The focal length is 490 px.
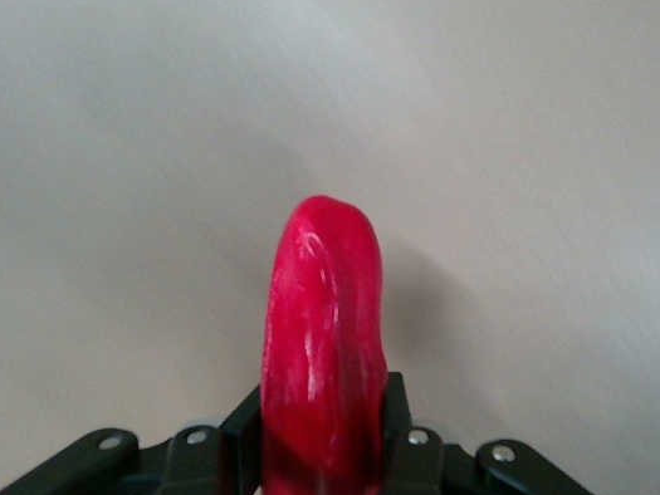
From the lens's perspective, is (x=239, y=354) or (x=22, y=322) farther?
(x=22, y=322)

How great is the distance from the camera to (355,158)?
0.197 m

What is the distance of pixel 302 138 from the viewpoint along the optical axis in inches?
7.97

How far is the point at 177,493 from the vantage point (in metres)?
0.093

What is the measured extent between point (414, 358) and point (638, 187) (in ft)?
0.353

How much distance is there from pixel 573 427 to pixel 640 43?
146 millimetres

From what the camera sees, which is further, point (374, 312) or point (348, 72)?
point (348, 72)

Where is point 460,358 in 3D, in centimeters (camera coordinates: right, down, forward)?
(5.3, 4.5, 19.5)

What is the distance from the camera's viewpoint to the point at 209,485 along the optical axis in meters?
0.094

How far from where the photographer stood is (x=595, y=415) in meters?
0.183

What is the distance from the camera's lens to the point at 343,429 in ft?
0.407

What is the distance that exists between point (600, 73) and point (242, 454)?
0.172 metres

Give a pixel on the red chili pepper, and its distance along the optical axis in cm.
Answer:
(321,356), 12.4 cm

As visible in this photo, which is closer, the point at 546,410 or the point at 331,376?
the point at 331,376

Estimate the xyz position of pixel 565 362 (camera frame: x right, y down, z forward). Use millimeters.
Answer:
(91, 45, 184)

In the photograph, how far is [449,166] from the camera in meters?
0.188

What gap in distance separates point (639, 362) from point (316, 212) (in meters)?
0.139

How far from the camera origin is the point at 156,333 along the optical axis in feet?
0.758
